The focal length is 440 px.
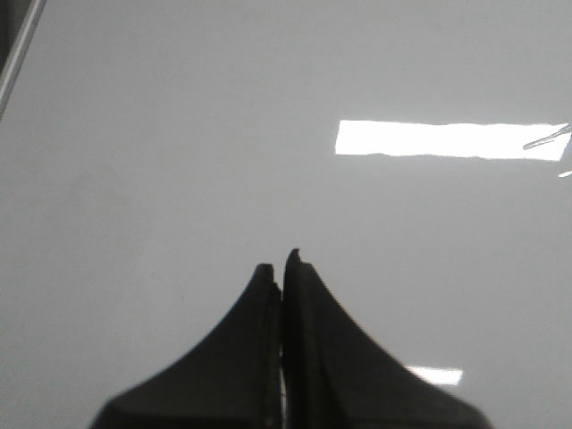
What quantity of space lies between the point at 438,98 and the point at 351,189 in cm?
14.0

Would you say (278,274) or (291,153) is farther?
(291,153)

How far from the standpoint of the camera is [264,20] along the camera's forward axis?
0.508 metres

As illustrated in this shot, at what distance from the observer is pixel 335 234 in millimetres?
429

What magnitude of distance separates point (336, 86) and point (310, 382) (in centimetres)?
43.3

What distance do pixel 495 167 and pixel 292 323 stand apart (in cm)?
41.1

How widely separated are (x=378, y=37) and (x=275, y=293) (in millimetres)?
446

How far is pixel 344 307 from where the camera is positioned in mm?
413

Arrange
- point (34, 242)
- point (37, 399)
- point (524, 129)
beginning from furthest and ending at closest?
1. point (524, 129)
2. point (34, 242)
3. point (37, 399)

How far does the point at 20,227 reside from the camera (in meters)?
0.418

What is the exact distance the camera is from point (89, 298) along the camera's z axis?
1.300 ft

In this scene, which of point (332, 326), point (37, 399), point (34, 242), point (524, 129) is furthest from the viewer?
point (524, 129)

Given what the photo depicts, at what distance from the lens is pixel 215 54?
19.37 inches

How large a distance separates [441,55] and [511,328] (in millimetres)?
291

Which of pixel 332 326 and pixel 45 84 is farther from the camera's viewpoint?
pixel 45 84

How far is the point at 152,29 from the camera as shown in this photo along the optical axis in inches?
19.83

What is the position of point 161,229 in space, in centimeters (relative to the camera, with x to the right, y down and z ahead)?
(-12.1, 3.3, 42.3)

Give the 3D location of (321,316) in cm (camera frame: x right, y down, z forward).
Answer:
(0.7, 2.6, 9.2)

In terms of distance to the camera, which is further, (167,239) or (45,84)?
(45,84)

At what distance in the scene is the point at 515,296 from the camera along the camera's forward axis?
0.414 m

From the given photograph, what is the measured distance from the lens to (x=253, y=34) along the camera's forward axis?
1.645 feet

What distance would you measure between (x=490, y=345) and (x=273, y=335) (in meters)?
0.372

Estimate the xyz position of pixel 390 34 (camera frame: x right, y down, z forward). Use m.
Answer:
(0.117, -0.181, 0.498)
